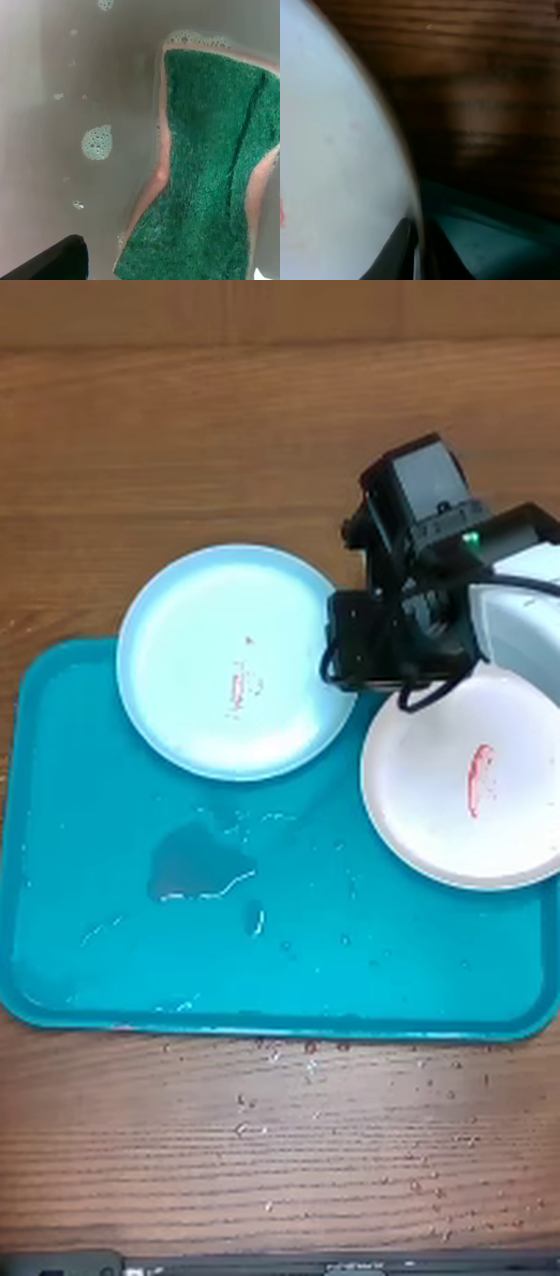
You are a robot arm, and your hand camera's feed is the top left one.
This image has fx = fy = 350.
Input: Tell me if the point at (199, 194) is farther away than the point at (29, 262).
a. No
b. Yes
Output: b
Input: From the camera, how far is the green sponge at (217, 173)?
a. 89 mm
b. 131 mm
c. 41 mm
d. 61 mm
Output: b
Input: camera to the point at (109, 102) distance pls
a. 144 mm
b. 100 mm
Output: a
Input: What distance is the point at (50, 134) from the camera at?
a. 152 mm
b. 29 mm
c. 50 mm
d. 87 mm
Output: a
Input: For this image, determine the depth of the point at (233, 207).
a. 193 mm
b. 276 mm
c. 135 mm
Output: c
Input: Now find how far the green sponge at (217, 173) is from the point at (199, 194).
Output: 11 mm
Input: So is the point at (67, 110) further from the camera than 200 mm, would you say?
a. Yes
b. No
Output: b
